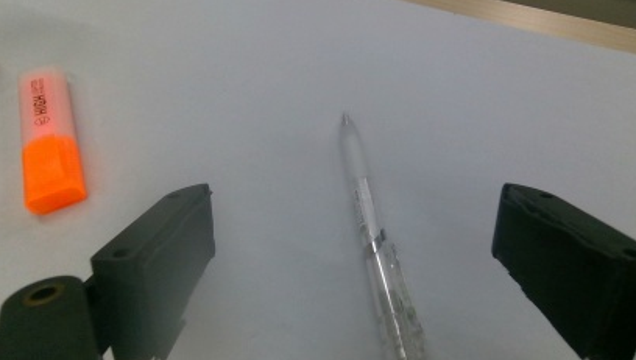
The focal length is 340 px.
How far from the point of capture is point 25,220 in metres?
0.166

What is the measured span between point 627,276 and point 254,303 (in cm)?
12.1

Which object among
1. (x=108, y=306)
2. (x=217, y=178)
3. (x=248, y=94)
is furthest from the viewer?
(x=248, y=94)

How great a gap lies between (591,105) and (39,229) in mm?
331

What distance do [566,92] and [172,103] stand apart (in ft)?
0.879

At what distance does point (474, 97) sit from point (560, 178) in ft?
0.247

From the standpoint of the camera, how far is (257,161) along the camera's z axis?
0.191 meters

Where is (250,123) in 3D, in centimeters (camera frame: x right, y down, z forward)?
(-4.2, -3.5, 20.9)

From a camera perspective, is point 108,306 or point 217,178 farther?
point 217,178

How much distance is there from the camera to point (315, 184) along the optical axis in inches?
7.12

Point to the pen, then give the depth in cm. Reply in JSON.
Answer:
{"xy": [374, 240], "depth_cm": 16.0}

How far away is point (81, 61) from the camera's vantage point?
0.250 metres

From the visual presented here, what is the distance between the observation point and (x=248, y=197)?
6.93 inches

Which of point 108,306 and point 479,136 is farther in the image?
point 479,136

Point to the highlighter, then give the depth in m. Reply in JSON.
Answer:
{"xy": [47, 137], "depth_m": 0.182}

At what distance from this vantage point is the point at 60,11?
0.967 ft

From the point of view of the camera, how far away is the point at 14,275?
0.489 feet

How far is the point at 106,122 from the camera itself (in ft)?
0.688

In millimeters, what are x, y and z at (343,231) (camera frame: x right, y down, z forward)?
(12, 25, 164)
